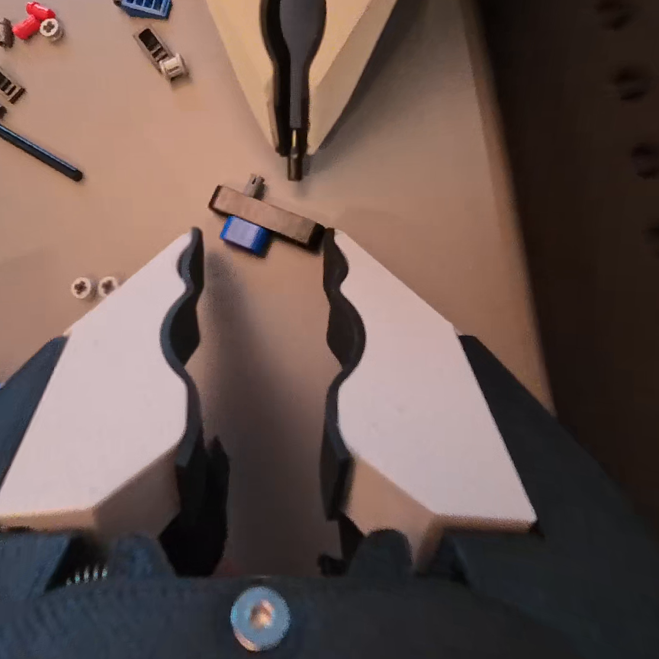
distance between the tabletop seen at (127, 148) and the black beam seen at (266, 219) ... 6.1 cm.
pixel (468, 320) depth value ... 15.4 cm.
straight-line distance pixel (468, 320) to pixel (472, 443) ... 8.2 cm.
